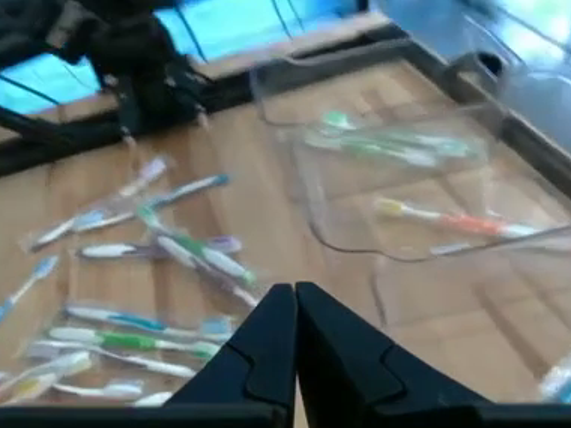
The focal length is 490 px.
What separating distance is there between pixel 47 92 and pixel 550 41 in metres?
2.348

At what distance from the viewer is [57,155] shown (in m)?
0.668

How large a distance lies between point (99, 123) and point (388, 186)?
0.424 metres

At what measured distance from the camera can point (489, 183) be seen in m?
0.505

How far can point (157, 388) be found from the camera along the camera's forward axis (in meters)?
0.384

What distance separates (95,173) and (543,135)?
1.734ft

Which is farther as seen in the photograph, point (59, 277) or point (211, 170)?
point (211, 170)

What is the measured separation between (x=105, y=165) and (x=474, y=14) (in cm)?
263.5

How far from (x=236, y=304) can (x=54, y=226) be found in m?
0.270

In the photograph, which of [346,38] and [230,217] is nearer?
[230,217]

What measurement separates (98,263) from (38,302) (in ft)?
0.228

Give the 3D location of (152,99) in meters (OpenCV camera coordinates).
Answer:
(-0.182, -0.156, 0.655)

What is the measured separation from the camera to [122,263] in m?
0.498

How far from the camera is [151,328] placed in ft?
1.411

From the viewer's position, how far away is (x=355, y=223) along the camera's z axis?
0.495 metres

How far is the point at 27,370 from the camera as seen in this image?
408mm

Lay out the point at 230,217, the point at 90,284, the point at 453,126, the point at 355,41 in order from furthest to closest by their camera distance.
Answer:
the point at 355,41, the point at 453,126, the point at 230,217, the point at 90,284

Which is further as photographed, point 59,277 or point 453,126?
point 453,126

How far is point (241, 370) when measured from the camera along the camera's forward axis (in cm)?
6.5

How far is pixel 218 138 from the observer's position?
645 millimetres

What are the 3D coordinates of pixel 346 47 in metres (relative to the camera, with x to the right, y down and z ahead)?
(0.092, -0.255, 0.750)

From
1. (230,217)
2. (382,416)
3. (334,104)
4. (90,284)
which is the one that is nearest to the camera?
(382,416)

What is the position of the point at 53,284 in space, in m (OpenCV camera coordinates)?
(-0.242, 0.073, 0.490)
